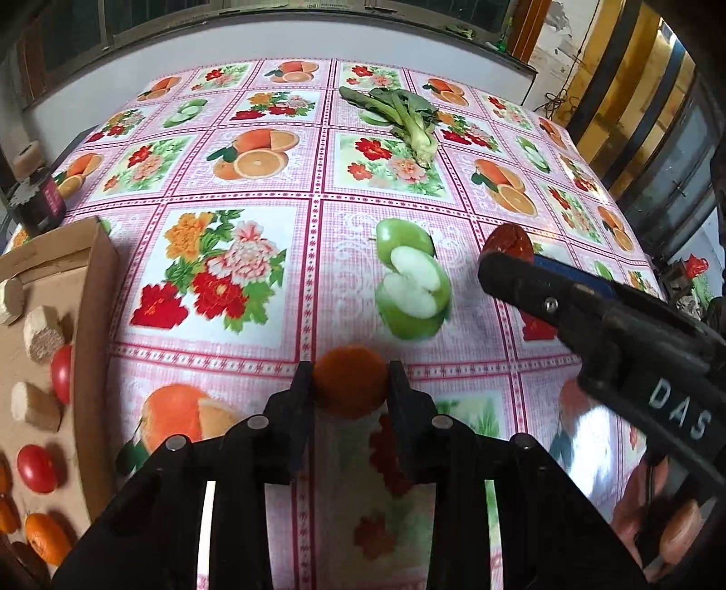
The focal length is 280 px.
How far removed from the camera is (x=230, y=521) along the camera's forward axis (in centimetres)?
4.1

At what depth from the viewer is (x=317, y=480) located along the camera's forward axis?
10.8 centimetres

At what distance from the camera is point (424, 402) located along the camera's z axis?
3.48 inches

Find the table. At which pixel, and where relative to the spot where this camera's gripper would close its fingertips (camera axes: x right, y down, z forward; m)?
(318, 254), offset (-0.018, -0.061, 0.036)

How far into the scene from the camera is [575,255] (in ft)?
0.69

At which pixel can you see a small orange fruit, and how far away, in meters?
(350,380), 0.104 meters

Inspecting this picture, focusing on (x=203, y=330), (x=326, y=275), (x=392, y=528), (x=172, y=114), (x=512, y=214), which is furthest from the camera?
(x=172, y=114)

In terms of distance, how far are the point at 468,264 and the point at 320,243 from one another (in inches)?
4.00

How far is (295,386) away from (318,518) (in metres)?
0.07

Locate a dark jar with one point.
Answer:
(38, 202)

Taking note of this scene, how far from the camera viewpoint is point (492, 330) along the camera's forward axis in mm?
157

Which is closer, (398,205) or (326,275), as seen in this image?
(326,275)

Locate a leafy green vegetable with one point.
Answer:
[403, 115]

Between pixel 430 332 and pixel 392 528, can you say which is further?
pixel 430 332

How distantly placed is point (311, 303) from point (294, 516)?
0.11 m

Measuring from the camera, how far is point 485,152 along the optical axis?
0.905 ft

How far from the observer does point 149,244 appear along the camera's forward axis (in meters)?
0.16

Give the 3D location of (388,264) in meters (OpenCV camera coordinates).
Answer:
(0.024, -0.020, 0.169)

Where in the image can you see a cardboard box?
(98, 291)

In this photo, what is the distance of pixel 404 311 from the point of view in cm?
15.6

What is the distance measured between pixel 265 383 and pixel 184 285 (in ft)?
0.25

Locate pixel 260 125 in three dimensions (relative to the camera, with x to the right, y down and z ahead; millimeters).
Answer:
(-92, -180, 241)
